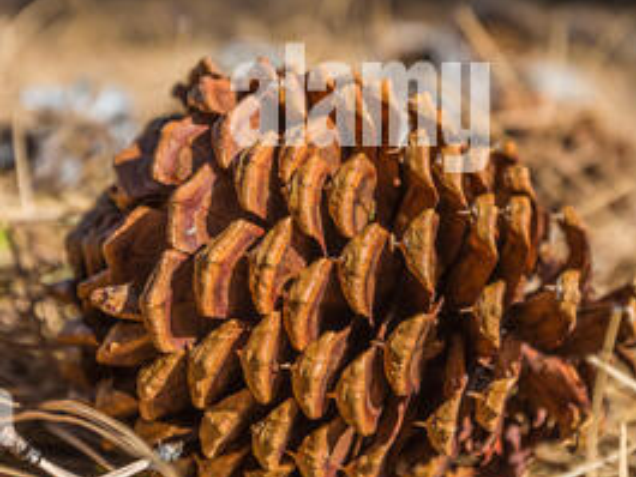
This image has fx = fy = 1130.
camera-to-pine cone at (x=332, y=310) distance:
11 inches
